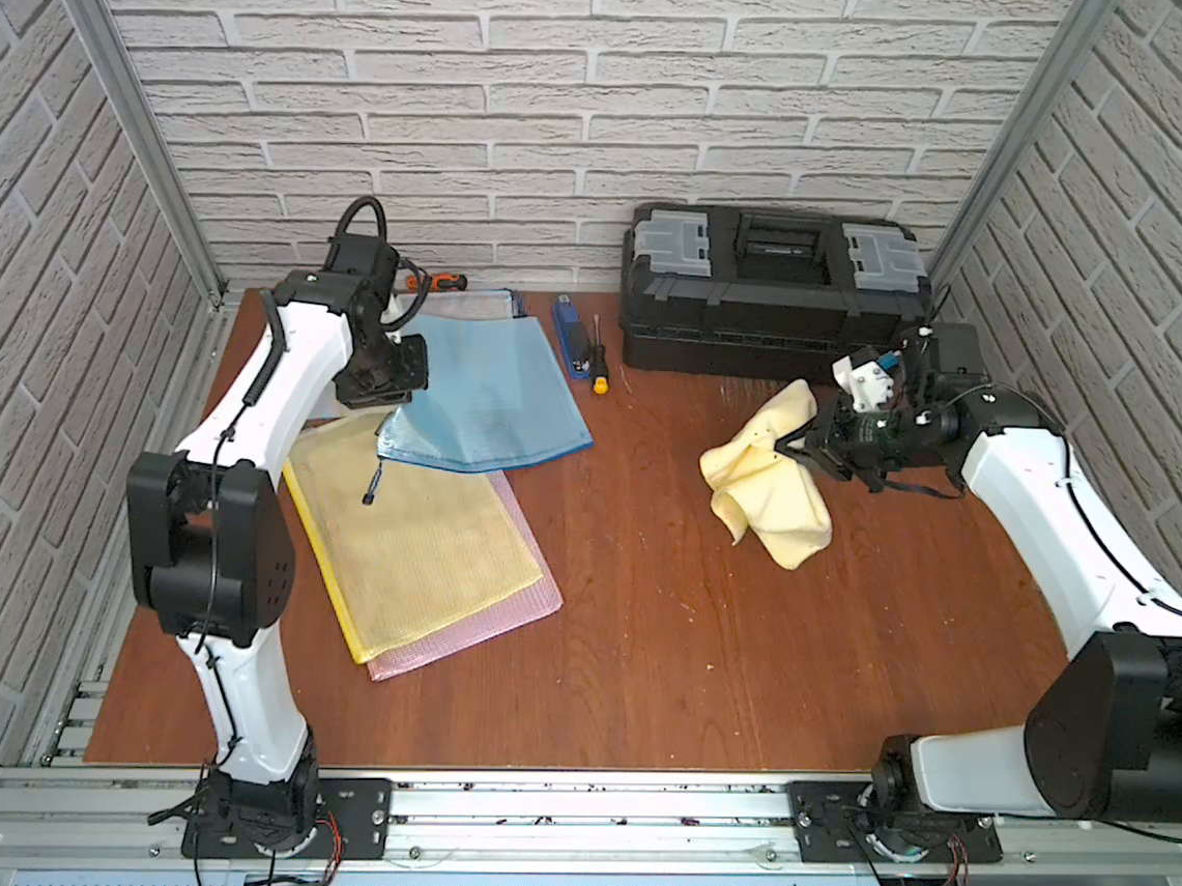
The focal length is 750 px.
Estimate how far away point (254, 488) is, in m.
0.487
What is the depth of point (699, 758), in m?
0.799
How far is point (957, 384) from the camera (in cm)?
65.7
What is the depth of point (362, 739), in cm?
81.0
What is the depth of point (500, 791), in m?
0.790
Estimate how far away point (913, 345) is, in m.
0.696
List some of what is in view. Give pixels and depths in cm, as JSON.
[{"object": "black plastic toolbox", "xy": [720, 289], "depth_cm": 99.6}, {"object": "pink document bag", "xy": [541, 601], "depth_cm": 89.5}]
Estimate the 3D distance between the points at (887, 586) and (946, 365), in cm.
38.1
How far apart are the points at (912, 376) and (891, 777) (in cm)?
36.0
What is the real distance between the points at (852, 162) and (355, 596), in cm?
90.8
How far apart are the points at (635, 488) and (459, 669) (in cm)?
32.3
